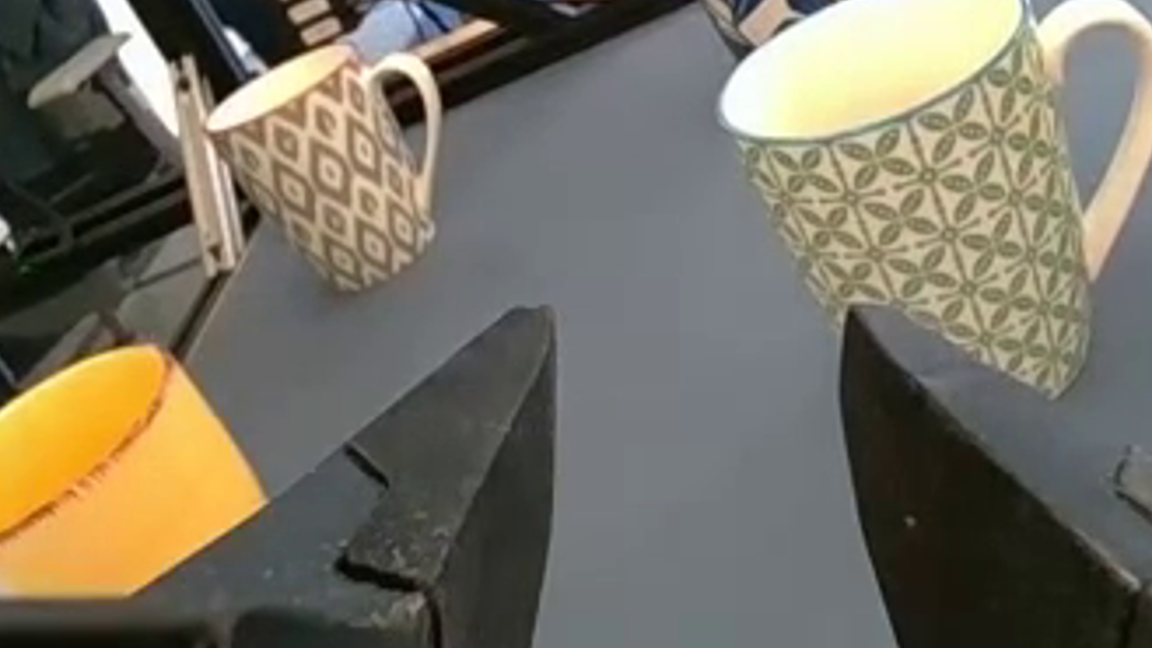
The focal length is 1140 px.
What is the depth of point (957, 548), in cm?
8.0
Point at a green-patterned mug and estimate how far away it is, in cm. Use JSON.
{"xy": [940, 180], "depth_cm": 27.1}
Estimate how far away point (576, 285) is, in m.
0.476
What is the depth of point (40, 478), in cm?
33.8
